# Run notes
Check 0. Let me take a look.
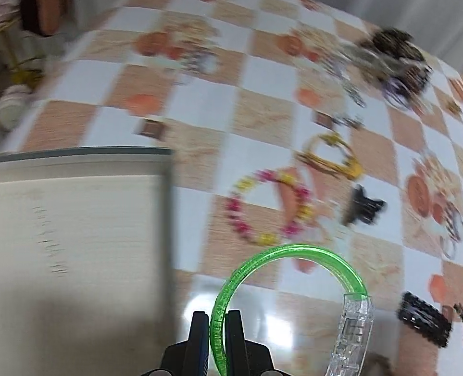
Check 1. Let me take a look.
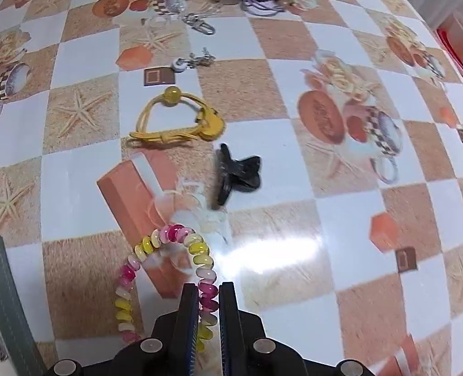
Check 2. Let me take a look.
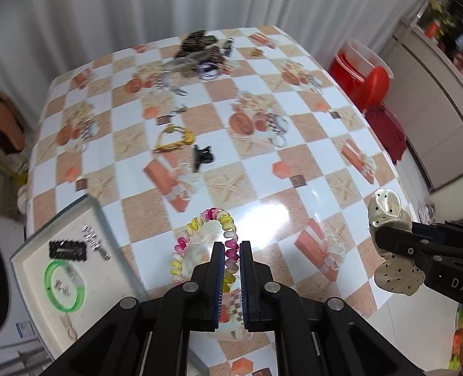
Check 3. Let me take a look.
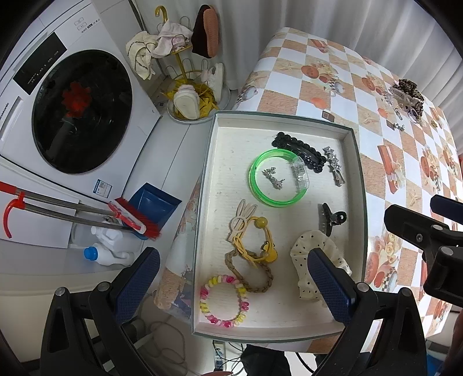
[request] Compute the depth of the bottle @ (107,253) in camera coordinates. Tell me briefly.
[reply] The depth of the bottle @ (107,253) is 0.601 m.
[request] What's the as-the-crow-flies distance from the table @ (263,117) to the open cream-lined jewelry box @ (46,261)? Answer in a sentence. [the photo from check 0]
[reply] A string stretched from the table @ (263,117) to the open cream-lined jewelry box @ (46,261) would measure 0.232 m.
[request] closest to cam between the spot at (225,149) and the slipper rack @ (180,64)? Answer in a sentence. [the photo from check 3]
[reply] Looking at the spot at (225,149) and the slipper rack @ (180,64), the camera sits closer to the spot at (225,149).
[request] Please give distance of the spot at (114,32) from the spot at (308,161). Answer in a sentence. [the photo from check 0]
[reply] The segment joining the spot at (114,32) and the spot at (308,161) has a length of 0.280 m.
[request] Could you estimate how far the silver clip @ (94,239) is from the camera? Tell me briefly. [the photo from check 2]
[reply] The camera depth at the silver clip @ (94,239) is 0.229 m.
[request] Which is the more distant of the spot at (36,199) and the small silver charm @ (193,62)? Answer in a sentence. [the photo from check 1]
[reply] Of the spot at (36,199) and the small silver charm @ (193,62), the one with the larger depth is the small silver charm @ (193,62).
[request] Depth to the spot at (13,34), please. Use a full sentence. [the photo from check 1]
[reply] The distance between the camera and the spot at (13,34) comes out to 0.209 m.
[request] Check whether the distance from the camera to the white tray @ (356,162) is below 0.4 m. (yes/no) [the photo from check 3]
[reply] yes
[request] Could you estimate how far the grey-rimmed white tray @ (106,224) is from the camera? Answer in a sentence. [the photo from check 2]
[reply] The estimated depth of the grey-rimmed white tray @ (106,224) from the camera is 0.243 m.
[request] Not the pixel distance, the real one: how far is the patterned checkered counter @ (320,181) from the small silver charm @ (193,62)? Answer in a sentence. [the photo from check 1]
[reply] Going straight from the patterned checkered counter @ (320,181) to the small silver charm @ (193,62) covers 0.139 m.
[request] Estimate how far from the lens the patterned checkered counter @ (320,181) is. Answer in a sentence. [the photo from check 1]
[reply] The camera is separated from the patterned checkered counter @ (320,181) by 0.196 m.
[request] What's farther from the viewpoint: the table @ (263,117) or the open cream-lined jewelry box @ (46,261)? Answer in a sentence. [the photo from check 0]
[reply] Measured from the camera, the farther of the table @ (263,117) and the open cream-lined jewelry box @ (46,261) is the table.
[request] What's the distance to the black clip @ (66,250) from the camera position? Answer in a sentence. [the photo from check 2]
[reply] The estimated depth of the black clip @ (66,250) from the camera is 0.207 m.
